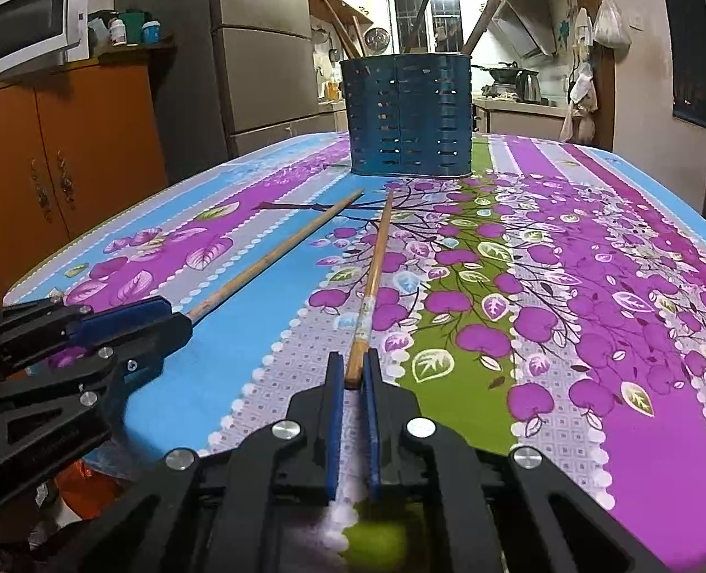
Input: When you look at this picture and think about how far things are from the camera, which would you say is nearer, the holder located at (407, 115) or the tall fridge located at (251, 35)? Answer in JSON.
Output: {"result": "holder"}
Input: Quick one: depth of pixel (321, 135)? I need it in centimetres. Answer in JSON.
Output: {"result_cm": 77.7}
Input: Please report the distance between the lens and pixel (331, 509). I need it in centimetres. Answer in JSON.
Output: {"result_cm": 8.5}
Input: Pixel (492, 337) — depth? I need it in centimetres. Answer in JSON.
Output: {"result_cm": 14.1}
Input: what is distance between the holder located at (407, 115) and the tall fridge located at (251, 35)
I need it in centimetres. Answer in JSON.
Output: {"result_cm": 87.8}
